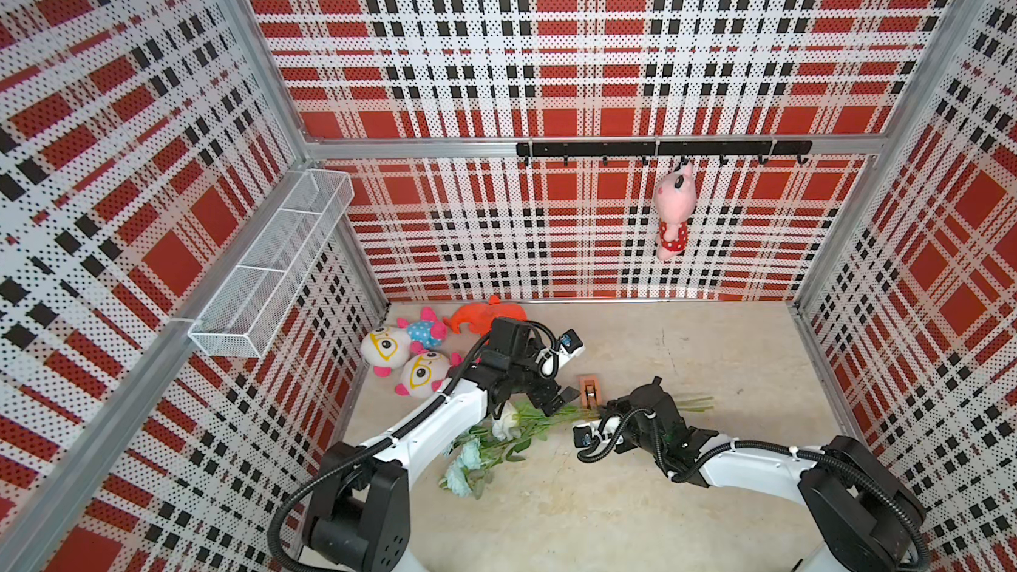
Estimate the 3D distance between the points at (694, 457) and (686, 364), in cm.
48.7
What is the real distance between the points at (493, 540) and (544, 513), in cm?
10.7
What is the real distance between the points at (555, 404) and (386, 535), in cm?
38.9
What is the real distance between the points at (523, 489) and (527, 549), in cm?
11.6
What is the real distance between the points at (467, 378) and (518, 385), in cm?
12.4
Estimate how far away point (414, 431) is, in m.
0.52
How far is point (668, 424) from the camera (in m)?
0.69
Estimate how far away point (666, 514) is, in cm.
86.8
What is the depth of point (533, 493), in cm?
89.8
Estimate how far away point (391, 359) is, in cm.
103.7
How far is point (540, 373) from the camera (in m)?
0.78
